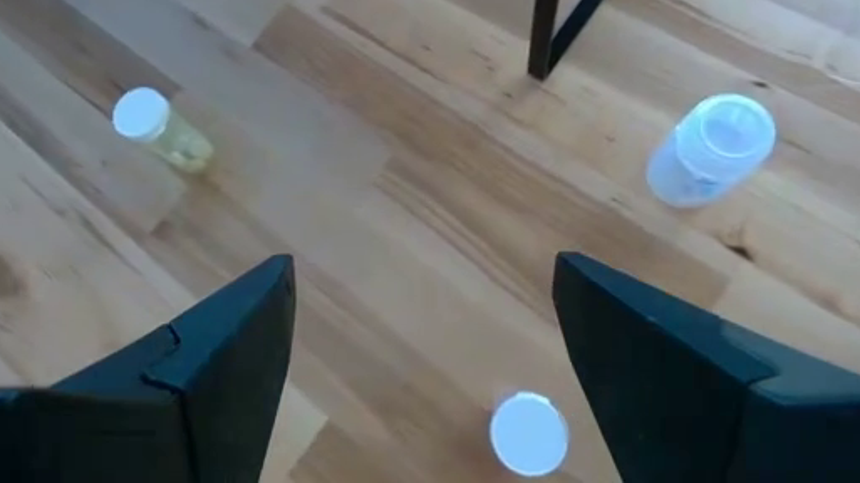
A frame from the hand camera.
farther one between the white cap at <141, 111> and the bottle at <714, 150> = the white cap
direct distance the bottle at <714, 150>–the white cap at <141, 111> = 25.3 cm
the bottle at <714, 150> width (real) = 3.3 cm
